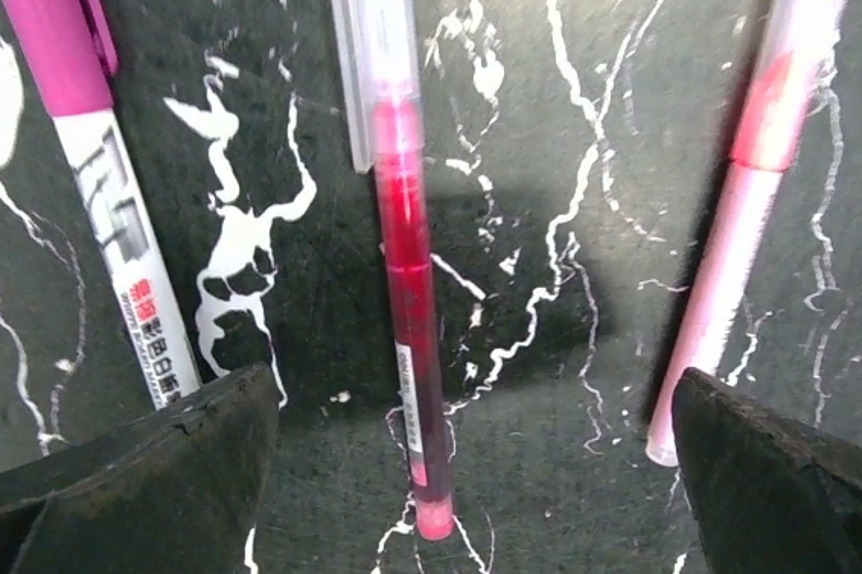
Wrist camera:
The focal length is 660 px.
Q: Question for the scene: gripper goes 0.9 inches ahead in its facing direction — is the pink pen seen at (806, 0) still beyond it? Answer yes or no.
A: yes
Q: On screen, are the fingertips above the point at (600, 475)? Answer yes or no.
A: yes
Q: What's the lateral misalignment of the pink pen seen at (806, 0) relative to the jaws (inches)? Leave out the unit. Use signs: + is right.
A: 2.7
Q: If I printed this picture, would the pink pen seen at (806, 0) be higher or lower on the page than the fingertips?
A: higher
